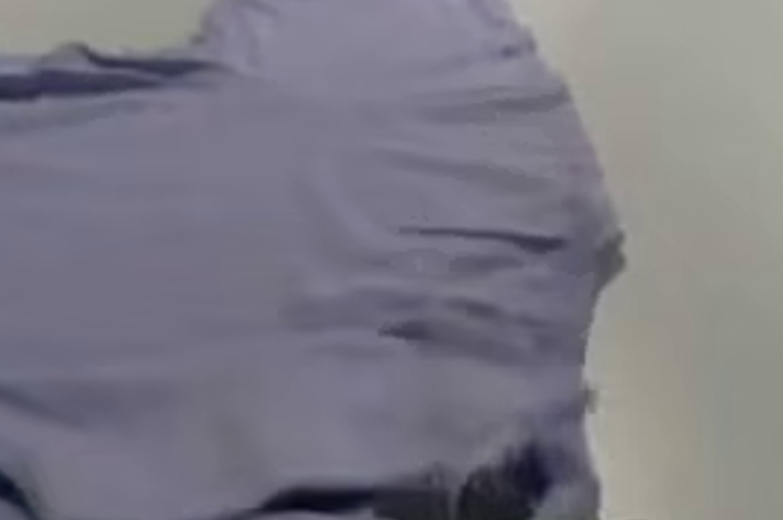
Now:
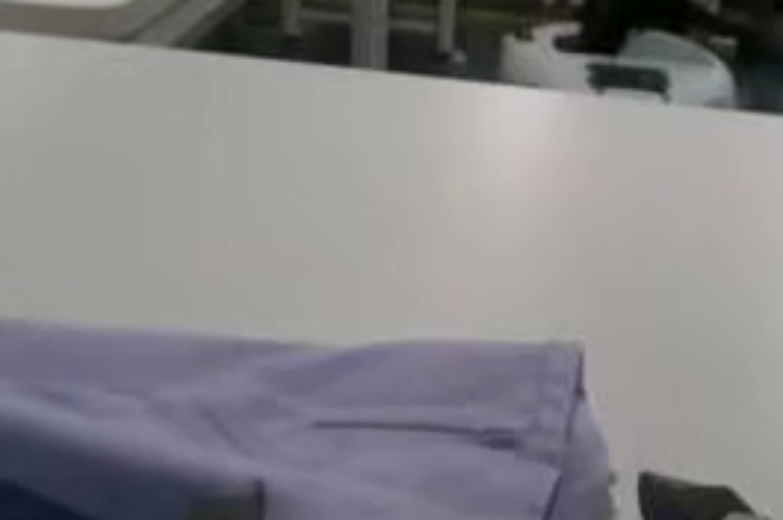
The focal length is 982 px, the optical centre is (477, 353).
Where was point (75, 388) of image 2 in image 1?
[167, 197]
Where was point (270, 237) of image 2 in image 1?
[302, 69]
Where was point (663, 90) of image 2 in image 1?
out of view
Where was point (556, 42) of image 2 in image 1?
out of view
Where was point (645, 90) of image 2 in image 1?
out of view
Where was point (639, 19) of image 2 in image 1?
out of view
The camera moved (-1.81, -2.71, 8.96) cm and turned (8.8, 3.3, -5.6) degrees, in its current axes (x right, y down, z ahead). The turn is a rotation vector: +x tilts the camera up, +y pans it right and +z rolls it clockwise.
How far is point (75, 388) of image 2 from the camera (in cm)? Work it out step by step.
In image 1: (167, 197)
Lens distortion: small
With the camera's turn undone = (167, 197) rotated by (-8.8, -3.3, 5.6) degrees = (118, 315)
Shift in y = 315 - 388 = -73 px
Pixels from centre = 315 - 353 = -38 px
Depth = (focal length × move down - pixels from centre × move ahead) / shift = (982 × (-2.71) - (-38) × 8.96) / (-73) = (-2661.22 - (-340.48)) / (-73) = -2320.74 / (-73) = 31.8 cm
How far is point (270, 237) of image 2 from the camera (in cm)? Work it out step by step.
In image 1: (302, 69)
Lens distortion: small
With the camera's turn undone = (302, 69) rotated by (-8.8, -3.3, 5.6) degrees = (271, 206)
Shift in y = 206 - 237 = -31 px
Pixels from centre = 206 - 353 = -147 px
Depth = (focal length × move down - pixels from centre × move ahead) / shift = (982 × (-2.71) - (-147) × 8.96) / (-31) = (-2661.22 - (-1317.12)) / (-31) = -1344.1 / (-31) = 43.4 cm
